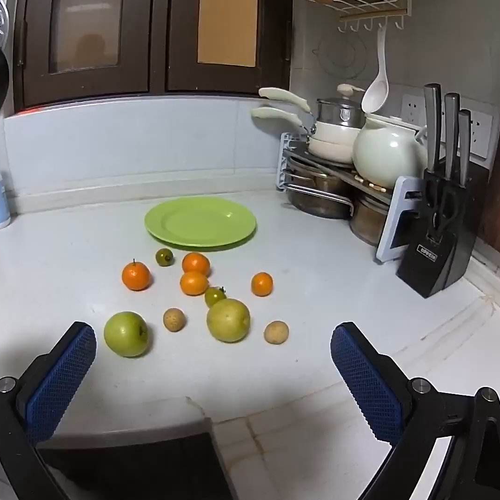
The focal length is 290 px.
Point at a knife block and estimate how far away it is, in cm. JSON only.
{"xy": [435, 261], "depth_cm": 36.6}
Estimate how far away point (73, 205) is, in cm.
65.9
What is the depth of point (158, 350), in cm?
30.5
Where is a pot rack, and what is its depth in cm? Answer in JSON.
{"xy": [363, 13], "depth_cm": 46.6}
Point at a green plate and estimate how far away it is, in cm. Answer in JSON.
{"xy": [184, 221], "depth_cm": 58.9}
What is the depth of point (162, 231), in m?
0.528
